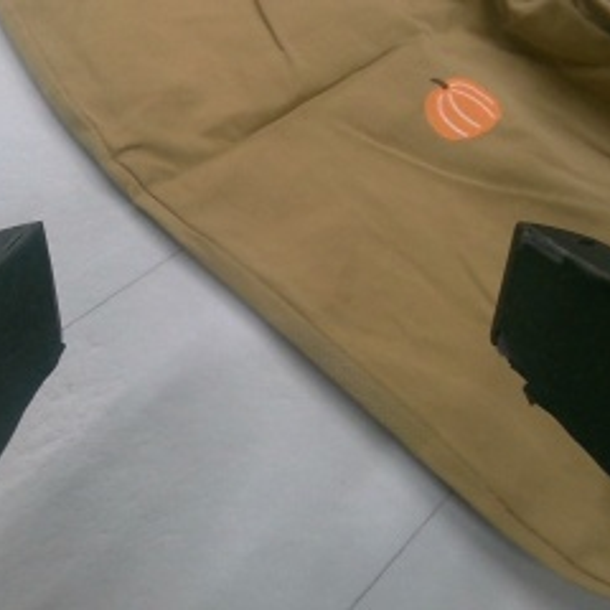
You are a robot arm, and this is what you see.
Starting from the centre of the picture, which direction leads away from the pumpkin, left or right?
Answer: left
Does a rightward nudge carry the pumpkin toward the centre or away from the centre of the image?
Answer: away from the centre
